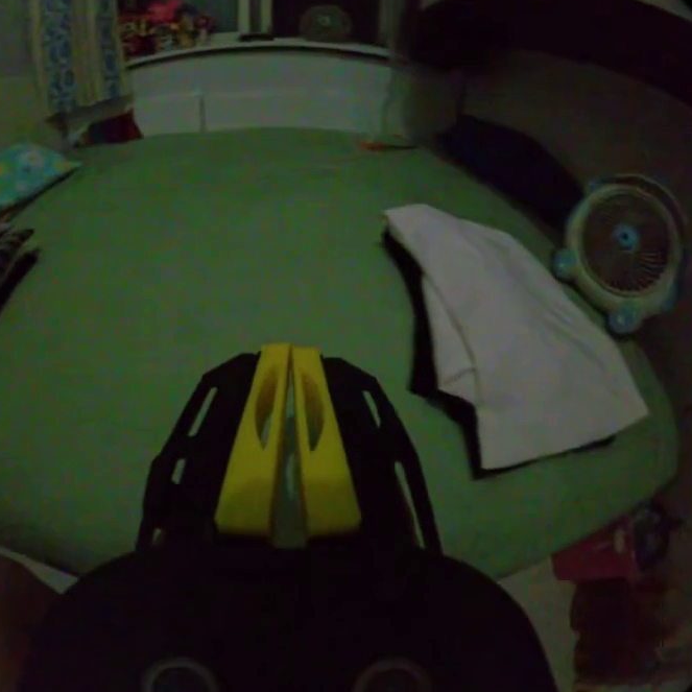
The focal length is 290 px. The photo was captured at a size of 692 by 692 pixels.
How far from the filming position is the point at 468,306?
1.064ft

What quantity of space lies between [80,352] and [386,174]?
36.11 inches

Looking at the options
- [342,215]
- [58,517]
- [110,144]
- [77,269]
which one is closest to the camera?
[58,517]

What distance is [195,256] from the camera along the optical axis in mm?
439

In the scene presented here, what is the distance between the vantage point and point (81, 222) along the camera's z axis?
0.498 m

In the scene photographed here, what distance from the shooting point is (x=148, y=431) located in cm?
24.2

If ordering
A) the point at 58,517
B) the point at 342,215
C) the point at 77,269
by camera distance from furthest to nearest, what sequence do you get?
the point at 342,215 > the point at 77,269 > the point at 58,517

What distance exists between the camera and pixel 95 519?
0.572 feet

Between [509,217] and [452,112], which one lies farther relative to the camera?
[452,112]

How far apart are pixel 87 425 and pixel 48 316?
0.244 meters

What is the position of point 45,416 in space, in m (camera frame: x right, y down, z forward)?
(-0.343, 0.081, 0.217)

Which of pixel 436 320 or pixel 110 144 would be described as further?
pixel 110 144

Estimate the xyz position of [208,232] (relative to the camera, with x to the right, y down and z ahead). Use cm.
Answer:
(-25.4, -22.0, 49.5)

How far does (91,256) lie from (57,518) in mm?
479

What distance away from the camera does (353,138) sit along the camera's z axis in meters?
1.207

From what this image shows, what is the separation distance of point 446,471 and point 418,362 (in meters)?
0.131

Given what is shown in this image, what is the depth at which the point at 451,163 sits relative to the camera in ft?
3.781

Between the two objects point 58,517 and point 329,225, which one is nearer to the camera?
point 58,517

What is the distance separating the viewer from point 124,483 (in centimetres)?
20.4

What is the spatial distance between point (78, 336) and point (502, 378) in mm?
532

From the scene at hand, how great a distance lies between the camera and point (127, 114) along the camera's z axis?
3.289ft

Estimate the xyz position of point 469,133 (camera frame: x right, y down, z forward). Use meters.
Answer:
(0.612, -0.983, 1.130)

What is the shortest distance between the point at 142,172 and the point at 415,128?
141.4cm
